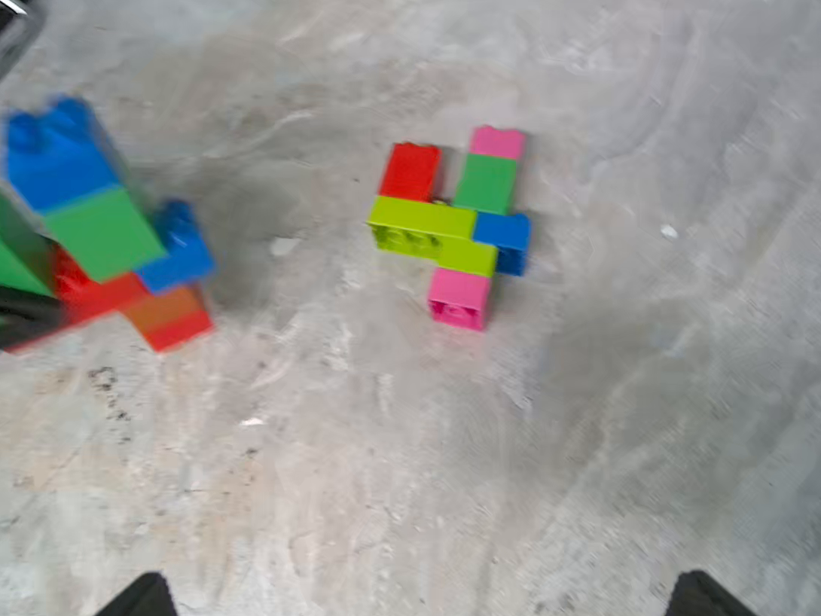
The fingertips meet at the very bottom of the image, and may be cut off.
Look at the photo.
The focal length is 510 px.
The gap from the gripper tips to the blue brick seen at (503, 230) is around 23.5 cm.
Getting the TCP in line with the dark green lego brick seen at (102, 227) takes 12.9 cm to the left and 2.3 cm up.
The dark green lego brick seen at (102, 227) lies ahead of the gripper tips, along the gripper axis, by 13.9 cm.
